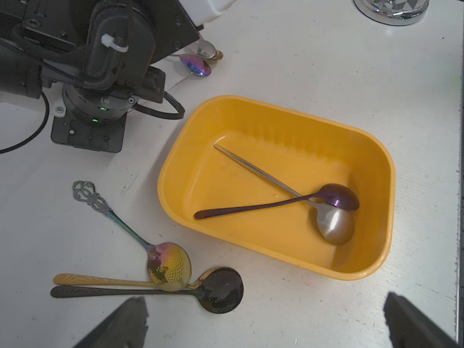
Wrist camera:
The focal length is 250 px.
**Question:** Which way, right or left, would I slide the gripper in a photo edit to move it toward the ornate rainbow spoon at pixel [169, 266]?
**Answer:** left

**Question:** From the camera, which is not to the left of the other, the purple spoon at pixel [277, 203] or the ornate rainbow spoon at pixel [169, 266]?
**Answer:** the purple spoon

**Question:** If the gripper visits the gold spoon at pixel [103, 281] and then comes home, is the homeward part of the trip rightward as seen from the wrist camera?
**Answer:** yes

**Question:** Starting at the black spoon at pixel [222, 294] in the picture, which direction, right or left, leads horizontally to the gold spoon at pixel [103, 281]?
**Answer:** left

